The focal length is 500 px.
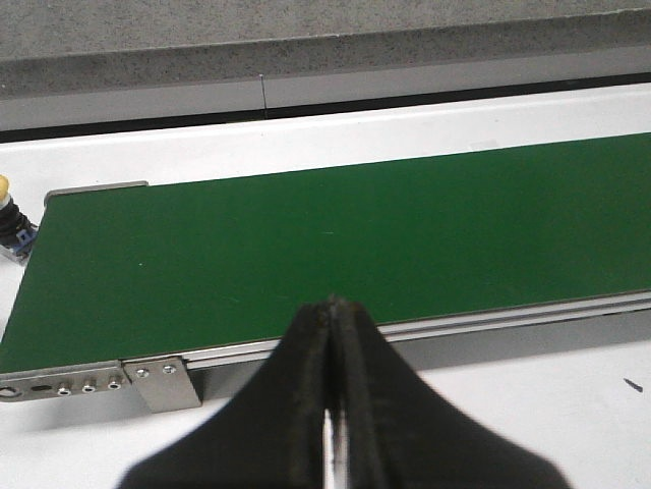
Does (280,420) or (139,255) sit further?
(139,255)

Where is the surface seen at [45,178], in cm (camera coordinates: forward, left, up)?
(49.7, 27.8, 4.2)

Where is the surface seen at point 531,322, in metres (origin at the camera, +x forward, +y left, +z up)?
(0.318, -0.130, -0.064)

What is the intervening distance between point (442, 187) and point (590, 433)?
0.19 meters

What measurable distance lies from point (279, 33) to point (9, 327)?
346 millimetres

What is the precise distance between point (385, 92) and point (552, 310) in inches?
13.00

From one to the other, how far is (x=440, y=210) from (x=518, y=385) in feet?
0.43

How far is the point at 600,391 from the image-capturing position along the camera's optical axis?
0.34 meters

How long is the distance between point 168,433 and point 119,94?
344 millimetres

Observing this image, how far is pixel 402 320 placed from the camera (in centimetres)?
30.6

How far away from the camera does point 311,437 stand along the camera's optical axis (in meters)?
0.07

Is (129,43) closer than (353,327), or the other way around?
(353,327)

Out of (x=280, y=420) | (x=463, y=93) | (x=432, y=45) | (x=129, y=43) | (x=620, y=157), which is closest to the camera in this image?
(x=280, y=420)

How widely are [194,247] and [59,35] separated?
0.30 meters

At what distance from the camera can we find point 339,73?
53.3 cm

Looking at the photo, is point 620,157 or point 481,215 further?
point 620,157

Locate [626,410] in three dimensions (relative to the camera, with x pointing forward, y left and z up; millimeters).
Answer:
(334, -199, -125)

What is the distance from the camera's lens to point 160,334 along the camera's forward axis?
30.4 cm

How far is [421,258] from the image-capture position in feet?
1.11

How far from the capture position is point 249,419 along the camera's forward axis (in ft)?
0.23

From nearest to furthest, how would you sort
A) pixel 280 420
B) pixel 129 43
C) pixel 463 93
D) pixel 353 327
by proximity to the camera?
1. pixel 280 420
2. pixel 353 327
3. pixel 129 43
4. pixel 463 93

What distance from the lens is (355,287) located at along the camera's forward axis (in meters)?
0.32

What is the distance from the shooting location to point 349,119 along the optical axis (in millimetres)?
557
